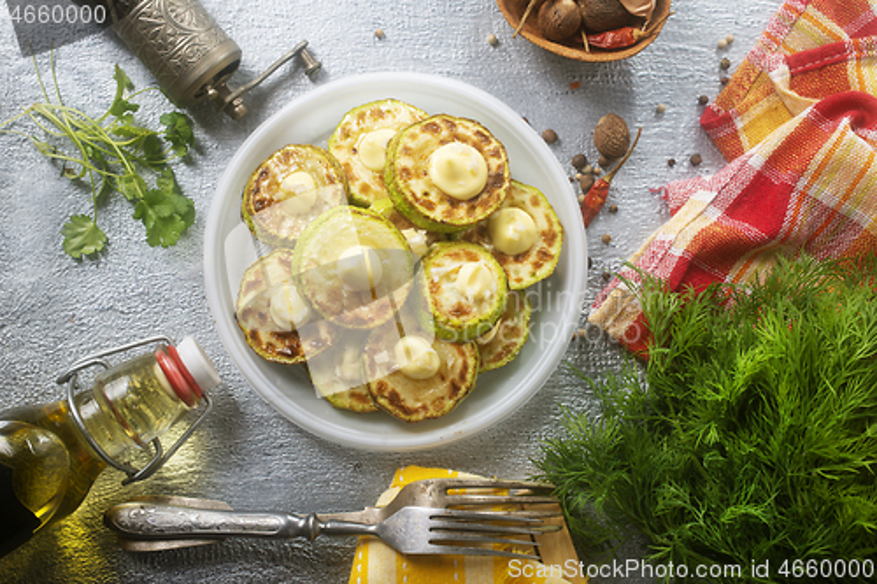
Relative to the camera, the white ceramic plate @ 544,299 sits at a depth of 33.3 centimeters.
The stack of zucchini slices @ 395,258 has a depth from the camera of 29.2 centimeters.
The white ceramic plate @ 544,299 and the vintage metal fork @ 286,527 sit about 15.7 centimeters from each other.
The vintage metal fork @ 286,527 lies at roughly 30.2 centimeters from the camera.
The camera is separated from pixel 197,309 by 33.9 centimeters.
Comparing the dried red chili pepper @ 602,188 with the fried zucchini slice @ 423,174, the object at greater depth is the dried red chili pepper.
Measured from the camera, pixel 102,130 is 33.5 centimeters away.
